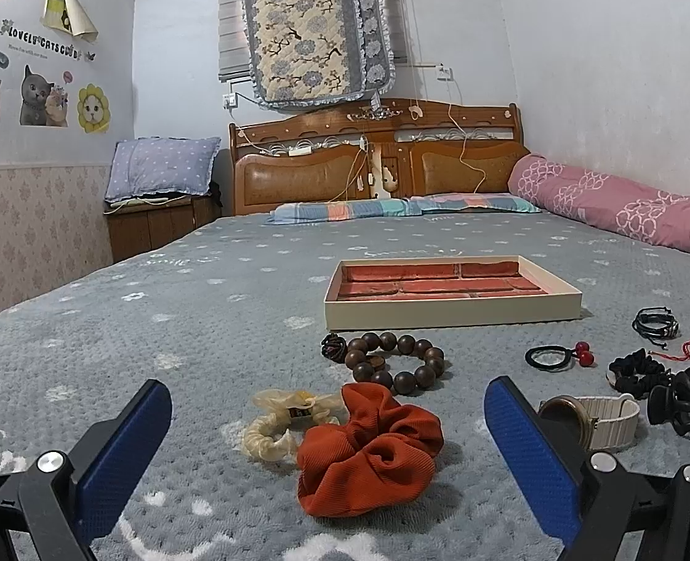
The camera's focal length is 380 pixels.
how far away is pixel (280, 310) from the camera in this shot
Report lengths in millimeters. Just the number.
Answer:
541
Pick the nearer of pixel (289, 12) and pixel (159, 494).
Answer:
pixel (159, 494)
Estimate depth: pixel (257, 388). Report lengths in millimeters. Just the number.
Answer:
330
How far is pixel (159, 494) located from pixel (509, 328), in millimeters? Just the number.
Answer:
395
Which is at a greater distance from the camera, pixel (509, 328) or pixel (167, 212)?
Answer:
pixel (167, 212)
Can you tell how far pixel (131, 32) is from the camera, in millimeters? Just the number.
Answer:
1960
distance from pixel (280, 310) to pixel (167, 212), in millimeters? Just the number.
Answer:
1653
